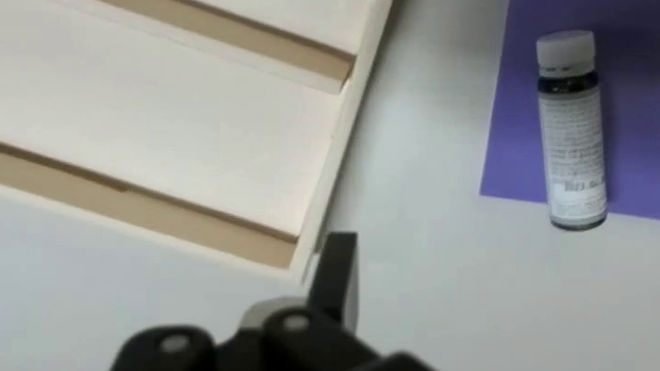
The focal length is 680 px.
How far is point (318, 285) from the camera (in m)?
0.13
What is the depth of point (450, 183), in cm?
29.8
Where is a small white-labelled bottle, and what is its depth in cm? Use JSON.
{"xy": [566, 87], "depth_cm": 26.0}
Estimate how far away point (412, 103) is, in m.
0.28
